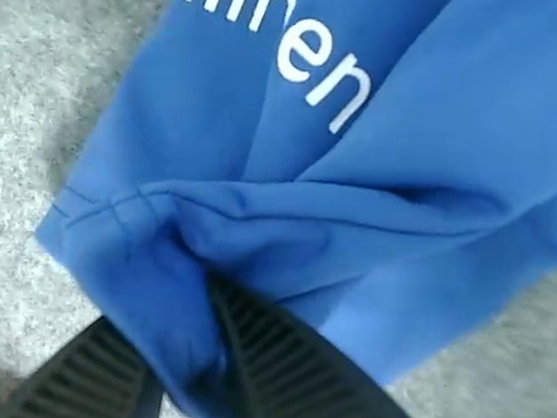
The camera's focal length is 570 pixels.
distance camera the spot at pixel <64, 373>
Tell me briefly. The spot at pixel <64, 373> sits 9.4 cm from the camera.
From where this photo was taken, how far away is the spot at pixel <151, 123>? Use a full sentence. The distance between the camera and the spot at pixel <151, 123> comes out to 14.7 cm.
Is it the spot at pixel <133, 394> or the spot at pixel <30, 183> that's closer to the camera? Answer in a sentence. Of the two, the spot at pixel <133, 394> and the spot at pixel <30, 183>, the one nearest the camera is the spot at pixel <133, 394>.
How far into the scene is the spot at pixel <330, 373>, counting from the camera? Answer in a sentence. The distance from the camera to the spot at pixel <330, 373> is 9.6 cm.
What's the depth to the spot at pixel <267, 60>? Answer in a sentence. The spot at pixel <267, 60> appears at a camera distance of 14.7 cm.
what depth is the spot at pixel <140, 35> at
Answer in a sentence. Measured from the camera, the spot at pixel <140, 35> is 15.4 cm away.
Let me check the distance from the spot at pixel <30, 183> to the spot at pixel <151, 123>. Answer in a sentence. The spot at pixel <30, 183> and the spot at pixel <151, 123> sit about 5.0 cm from each other.
